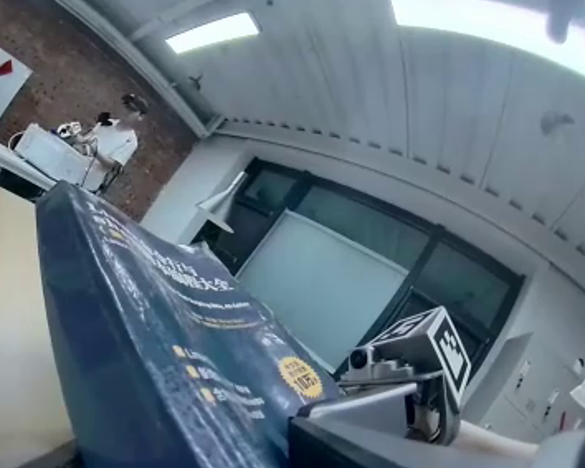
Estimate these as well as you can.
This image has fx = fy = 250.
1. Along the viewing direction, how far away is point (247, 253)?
Roughly 3.00 meters.
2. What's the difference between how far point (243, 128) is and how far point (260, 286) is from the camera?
It's 0.83 meters deeper.
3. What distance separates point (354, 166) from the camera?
I'd say 2.78 meters.
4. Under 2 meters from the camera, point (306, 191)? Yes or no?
No
